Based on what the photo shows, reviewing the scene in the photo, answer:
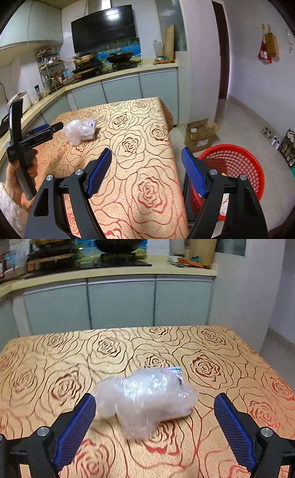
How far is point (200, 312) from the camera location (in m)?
1.072

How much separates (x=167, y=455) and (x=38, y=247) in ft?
3.997

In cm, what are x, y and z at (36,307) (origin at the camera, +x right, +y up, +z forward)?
(-58.9, 26.0, 78.2)

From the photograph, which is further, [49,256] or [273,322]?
[273,322]

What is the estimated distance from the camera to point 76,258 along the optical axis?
1.140 m

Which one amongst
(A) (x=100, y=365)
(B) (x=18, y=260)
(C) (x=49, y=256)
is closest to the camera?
(A) (x=100, y=365)

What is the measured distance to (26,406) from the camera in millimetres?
232

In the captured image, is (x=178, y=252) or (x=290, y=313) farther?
(x=290, y=313)

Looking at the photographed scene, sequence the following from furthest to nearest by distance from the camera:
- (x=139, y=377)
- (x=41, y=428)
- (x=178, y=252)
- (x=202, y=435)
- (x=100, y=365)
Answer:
(x=178, y=252) > (x=100, y=365) > (x=202, y=435) > (x=139, y=377) > (x=41, y=428)

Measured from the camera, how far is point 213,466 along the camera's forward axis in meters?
0.173

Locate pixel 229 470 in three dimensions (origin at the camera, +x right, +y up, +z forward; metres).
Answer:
(0.097, -0.136, 0.166)

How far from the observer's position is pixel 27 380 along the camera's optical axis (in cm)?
28.0

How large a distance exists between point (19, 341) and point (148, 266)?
2.518 ft

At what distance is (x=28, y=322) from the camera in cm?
81.2

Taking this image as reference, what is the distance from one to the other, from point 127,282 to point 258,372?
2.496ft

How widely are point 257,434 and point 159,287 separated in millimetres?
945

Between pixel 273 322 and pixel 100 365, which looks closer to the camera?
pixel 100 365

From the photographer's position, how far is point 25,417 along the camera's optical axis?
215 millimetres

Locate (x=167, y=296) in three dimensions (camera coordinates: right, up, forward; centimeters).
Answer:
(10.9, 34.7, 95.6)

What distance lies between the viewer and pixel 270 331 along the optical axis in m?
1.951

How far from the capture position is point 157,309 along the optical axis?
98.5 cm

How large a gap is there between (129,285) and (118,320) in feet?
0.655

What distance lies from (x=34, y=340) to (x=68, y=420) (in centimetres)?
41.5
